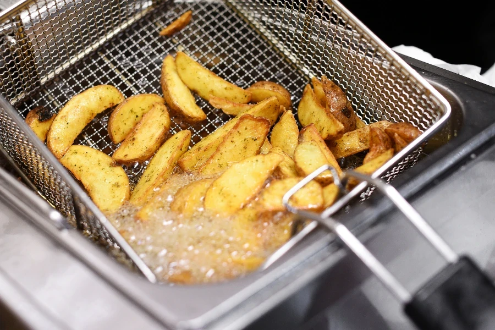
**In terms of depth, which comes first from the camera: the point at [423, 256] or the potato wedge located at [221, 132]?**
The point at [423, 256].

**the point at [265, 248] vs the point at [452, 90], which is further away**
The point at [452, 90].

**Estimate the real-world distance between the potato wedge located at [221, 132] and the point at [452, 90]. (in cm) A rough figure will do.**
18 cm.

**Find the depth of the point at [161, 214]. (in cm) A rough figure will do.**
46 cm.

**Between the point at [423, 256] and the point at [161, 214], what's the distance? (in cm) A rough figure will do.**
18 cm.

